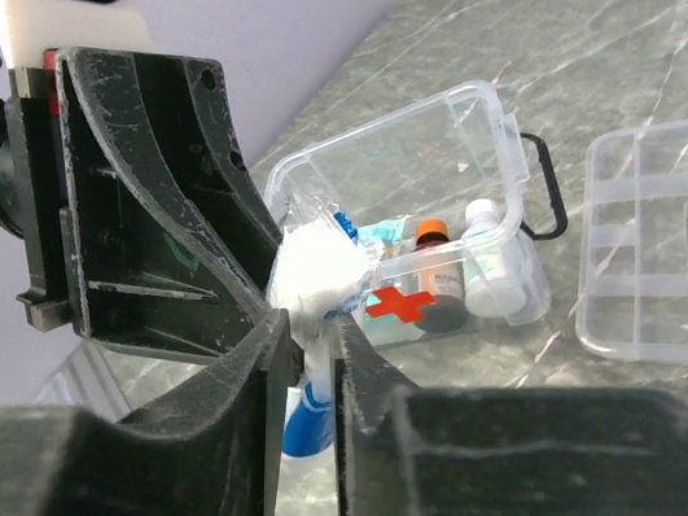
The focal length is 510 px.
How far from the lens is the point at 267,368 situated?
10.9cm

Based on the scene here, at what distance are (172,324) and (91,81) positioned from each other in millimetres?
83

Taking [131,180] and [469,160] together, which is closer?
[131,180]

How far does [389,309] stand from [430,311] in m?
0.03

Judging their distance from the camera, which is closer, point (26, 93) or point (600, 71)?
point (26, 93)

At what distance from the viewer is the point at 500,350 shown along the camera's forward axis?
40.5cm

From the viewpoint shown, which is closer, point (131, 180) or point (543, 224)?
point (131, 180)

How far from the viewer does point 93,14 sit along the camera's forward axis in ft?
0.55

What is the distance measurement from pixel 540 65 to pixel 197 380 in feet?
1.91

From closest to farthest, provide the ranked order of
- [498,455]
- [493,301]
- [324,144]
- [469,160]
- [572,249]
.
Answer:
[498,455]
[493,301]
[572,249]
[324,144]
[469,160]

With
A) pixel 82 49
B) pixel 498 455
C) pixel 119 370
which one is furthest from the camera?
pixel 119 370

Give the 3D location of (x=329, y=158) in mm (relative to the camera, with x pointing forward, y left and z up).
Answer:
(480, 14, 93)

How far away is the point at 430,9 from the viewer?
0.75 meters

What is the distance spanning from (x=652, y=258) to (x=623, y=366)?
89 millimetres

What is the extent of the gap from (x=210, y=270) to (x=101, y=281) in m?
0.04

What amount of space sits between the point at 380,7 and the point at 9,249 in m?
0.65

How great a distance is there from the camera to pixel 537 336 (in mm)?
397

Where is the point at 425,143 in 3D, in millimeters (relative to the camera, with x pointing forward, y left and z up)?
(476, -76, 106)

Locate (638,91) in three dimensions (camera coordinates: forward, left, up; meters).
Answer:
(0.478, -0.274, 0.155)

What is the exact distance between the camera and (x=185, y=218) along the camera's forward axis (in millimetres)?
161

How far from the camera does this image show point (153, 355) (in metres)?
0.18

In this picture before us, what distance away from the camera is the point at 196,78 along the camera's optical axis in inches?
7.31

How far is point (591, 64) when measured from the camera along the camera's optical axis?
52.7 centimetres
